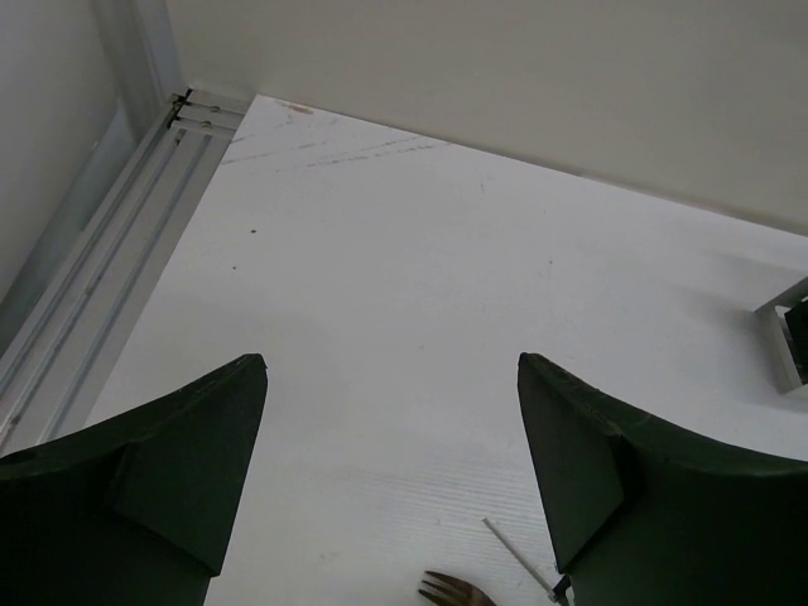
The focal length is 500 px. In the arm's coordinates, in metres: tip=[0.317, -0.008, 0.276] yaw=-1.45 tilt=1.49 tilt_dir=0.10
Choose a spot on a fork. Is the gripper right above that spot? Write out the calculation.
Fork: at (447, 586)
Spot straight below the gripper: (330, 531)
Gap right in the image ≈ 0.088 m
Gap up in the image ≈ -0.035 m
Image right, in the arm's axes = (cos(yaw), sin(yaw)) = (cos(-1.45), sin(-1.45)) = (0.121, -0.993)
Image up, in the arm's axes = (-sin(yaw), cos(yaw)) = (0.993, 0.121)
Move = gap right × image right + gap up × image up = 0.088 × (0.121, -0.993) + (-0.035) × (0.993, 0.121) = (-0.024, -0.092) m
Target = tip + move = (0.317, -0.008) + (-0.024, -0.092) = (0.293, -0.100) m
Length of the move = √((-0.024)² + (-0.092)²) = 0.095 m
Lined up (within 0.02 m)? 0.095 ≥ 0.02, so no
